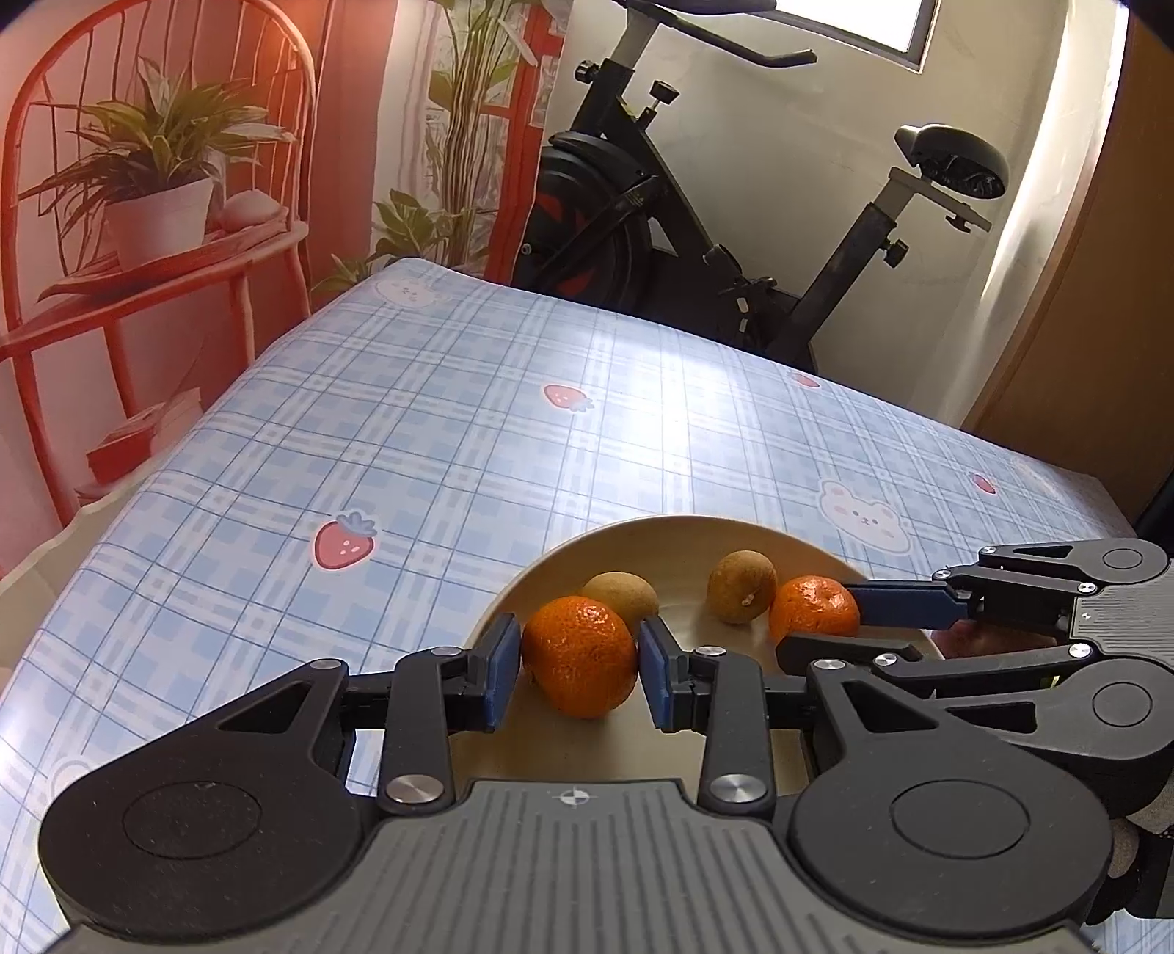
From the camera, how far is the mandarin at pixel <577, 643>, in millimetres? Approx. 138 mm
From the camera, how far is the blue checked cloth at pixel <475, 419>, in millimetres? Approx. 281 mm
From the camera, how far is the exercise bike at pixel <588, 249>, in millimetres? Approx. 1051 mm
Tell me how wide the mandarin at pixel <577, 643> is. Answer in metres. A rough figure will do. Approx. 0.03 m
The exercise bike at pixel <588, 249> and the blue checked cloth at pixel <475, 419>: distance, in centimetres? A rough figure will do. Approx. 91 cm
